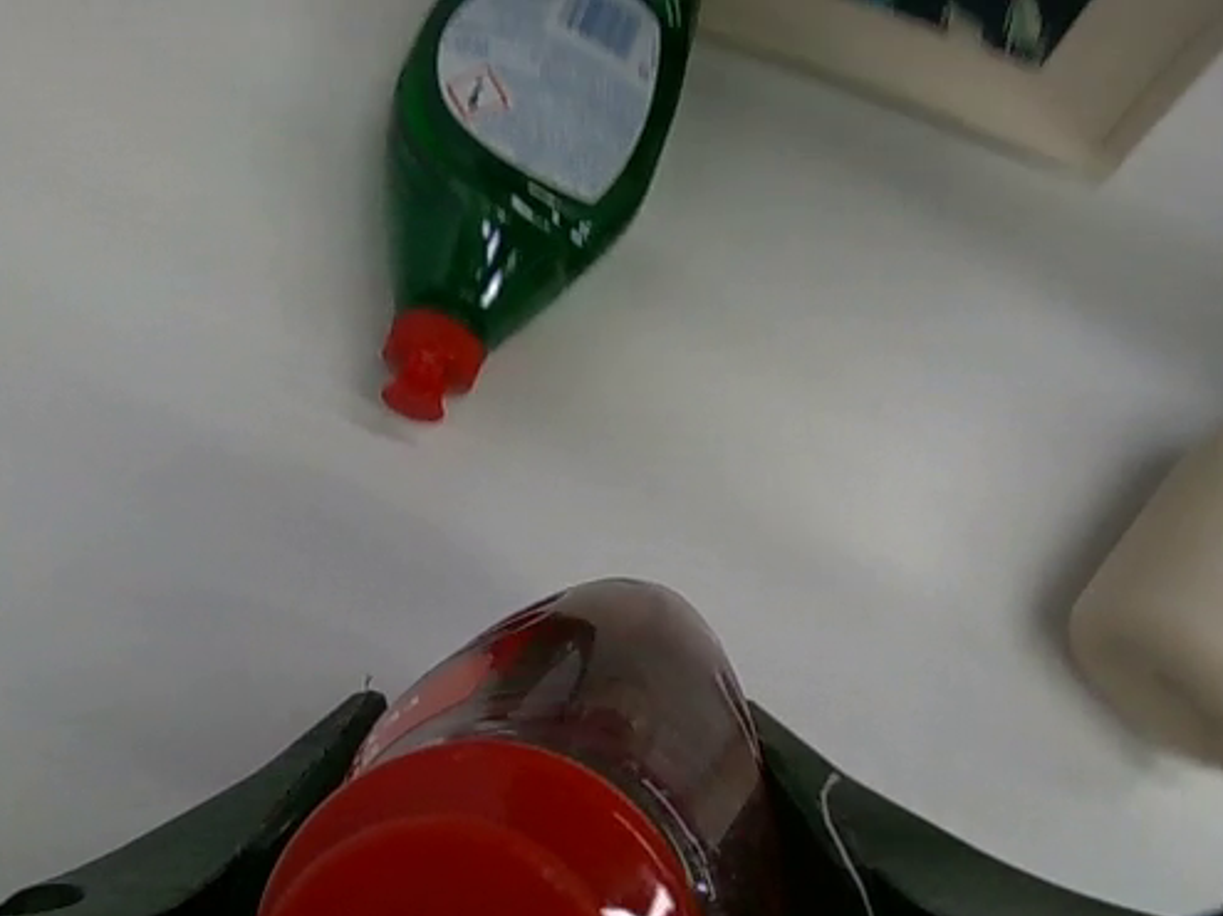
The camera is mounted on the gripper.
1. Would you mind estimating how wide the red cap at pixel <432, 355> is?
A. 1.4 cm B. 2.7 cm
B
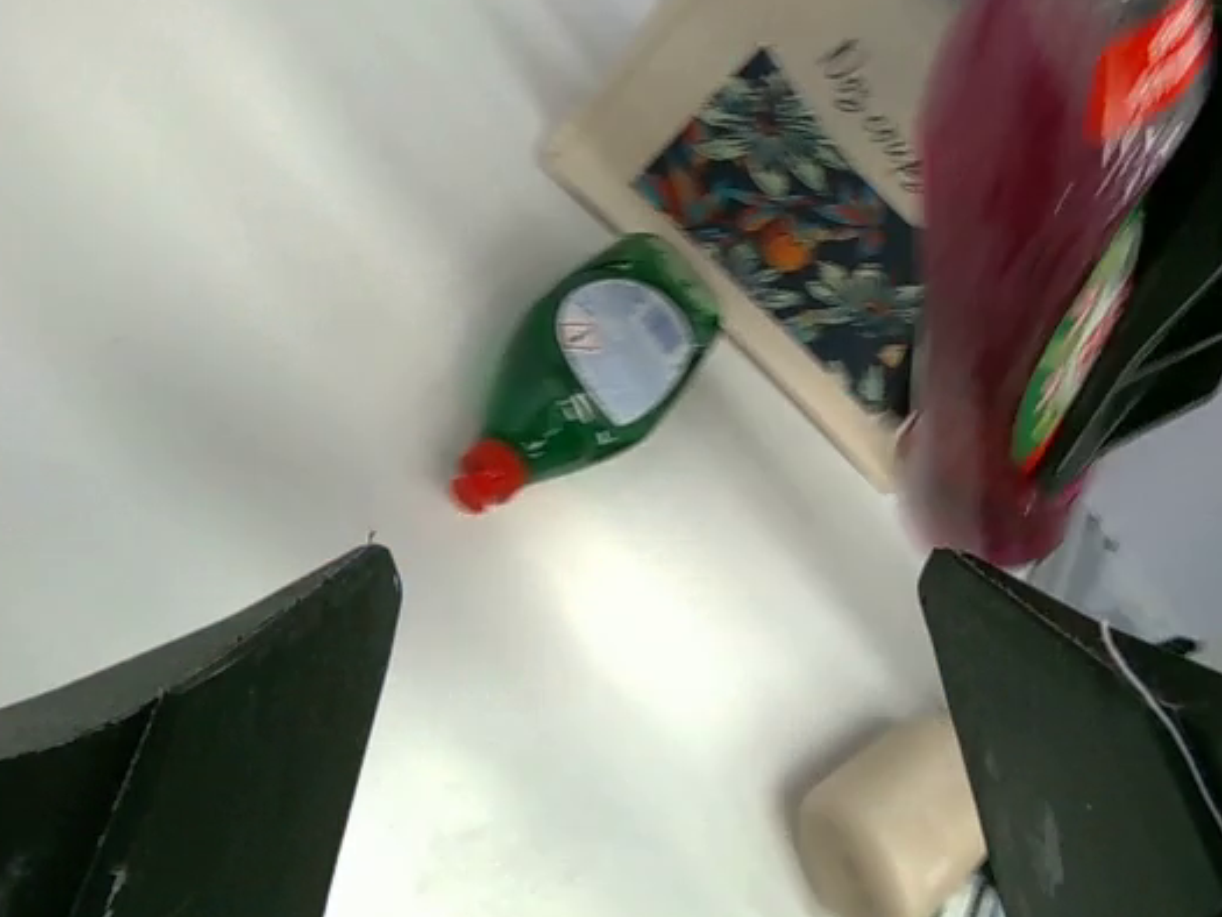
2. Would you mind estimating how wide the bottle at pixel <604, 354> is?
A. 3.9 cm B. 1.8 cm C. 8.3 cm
C
